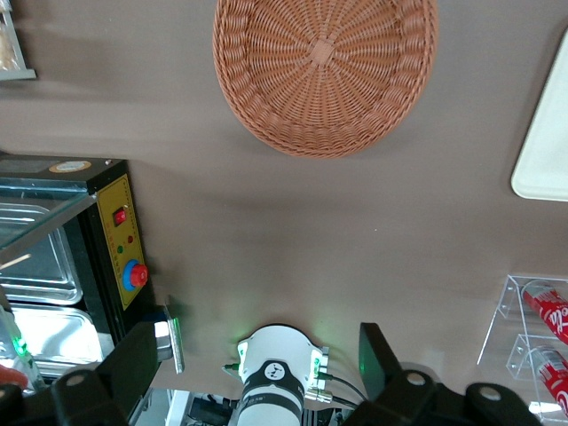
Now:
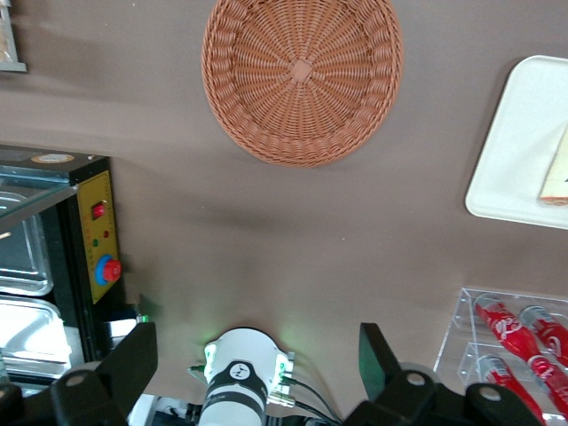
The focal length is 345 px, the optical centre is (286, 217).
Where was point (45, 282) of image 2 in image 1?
[75, 291]
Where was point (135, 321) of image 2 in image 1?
[166, 323]
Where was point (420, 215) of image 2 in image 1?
[459, 200]
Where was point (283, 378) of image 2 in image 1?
[319, 374]
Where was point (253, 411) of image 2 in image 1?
[291, 412]
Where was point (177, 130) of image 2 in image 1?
[194, 126]
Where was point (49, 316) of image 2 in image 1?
[81, 322]
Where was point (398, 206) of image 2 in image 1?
[434, 192]
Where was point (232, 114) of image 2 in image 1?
[250, 106]
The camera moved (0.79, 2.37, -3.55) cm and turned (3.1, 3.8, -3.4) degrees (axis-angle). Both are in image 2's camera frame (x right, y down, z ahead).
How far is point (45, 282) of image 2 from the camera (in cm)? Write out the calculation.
Same point in image 1: (75, 291)
Lens distortion: small
Corrected for the turn = (75, 291) rotated by (-3.1, -3.8, 3.4) degrees = (34, 300)
Shift in y = 300 - 282 = 18 px
Pixels from centre = 300 - 217 = 83 px
Depth = (focal length × move down - pixels from centre × move ahead) / shift = (345 × 2.37 - 83 × (-3.55)) / 18 = (817.65 - (-294.65)) / 18 = 1112.3 / 18 = 61.8 cm
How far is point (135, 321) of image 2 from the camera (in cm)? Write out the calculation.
Same point in image 1: (166, 323)
Lens distortion: small
Corrected for the turn = (166, 323) rotated by (-3.1, -3.8, 3.4) degrees = (130, 339)
Shift in y = 339 - 321 = 18 px
Pixels from centre = 339 - 217 = 122 px
Depth = (focal length × move down - pixels from centre × move ahead) / shift = (345 × 2.37 - 122 × (-3.55)) / 18 = (817.65 - (-433.1)) / 18 = 1250.75 / 18 = 69.5 cm
